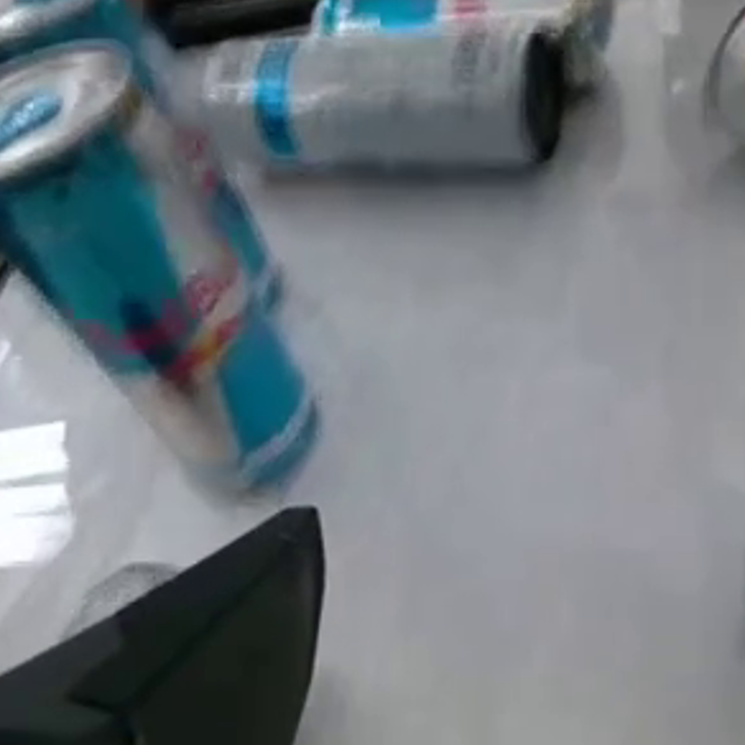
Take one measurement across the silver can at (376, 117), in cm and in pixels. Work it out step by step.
Physical size: about 5.1 cm
Opposite edges: (376, 36), (376, 164)
Apparent size = 164 - 36 = 128 px
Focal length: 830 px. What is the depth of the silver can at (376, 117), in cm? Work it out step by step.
Distance = focal length * physical size / apparent size = 830 * 5.1 / 128 = 33.1 cm
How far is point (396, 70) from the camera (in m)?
0.33
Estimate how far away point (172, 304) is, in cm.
22.0
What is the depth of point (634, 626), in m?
0.22
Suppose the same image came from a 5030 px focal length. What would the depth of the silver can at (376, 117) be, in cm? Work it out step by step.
Distance = focal length * physical size / apparent size = 5030 * 5.1 / 128 = 200.4 cm
